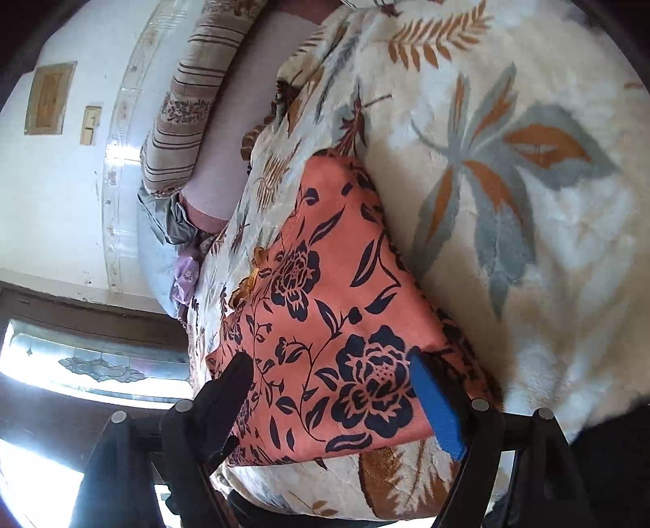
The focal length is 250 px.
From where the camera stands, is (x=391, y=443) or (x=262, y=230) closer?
(x=391, y=443)

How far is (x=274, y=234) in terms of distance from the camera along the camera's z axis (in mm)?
375

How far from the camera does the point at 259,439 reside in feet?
0.77

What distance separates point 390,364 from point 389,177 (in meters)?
0.14

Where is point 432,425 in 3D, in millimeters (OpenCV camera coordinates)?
(39, 52, 78)

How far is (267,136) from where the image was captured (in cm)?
50.0

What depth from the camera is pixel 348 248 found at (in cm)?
17.0

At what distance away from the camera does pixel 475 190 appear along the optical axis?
117 millimetres

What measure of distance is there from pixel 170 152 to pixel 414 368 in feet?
2.21

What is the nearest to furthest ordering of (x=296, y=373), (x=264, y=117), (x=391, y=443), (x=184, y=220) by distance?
(x=391, y=443) < (x=296, y=373) < (x=264, y=117) < (x=184, y=220)

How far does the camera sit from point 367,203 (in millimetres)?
168

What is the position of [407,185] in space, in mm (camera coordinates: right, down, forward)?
(57, -74, 166)

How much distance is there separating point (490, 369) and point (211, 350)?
668mm

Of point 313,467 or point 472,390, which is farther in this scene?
point 313,467

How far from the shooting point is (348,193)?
0.589 ft

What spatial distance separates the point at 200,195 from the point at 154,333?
3.377 ft

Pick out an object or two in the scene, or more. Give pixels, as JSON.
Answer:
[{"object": "window", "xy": [94, 366]}]

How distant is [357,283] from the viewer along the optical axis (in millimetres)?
158
